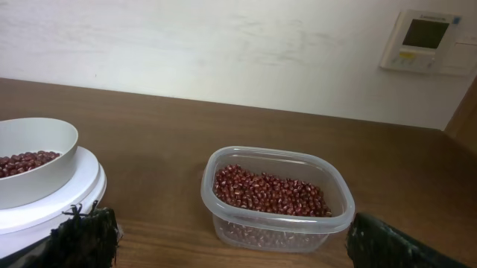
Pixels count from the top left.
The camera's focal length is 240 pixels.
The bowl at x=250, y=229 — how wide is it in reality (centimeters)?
16 centimeters or so.

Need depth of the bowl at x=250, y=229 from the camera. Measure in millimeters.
It's roughly 242 millimeters from the lens.

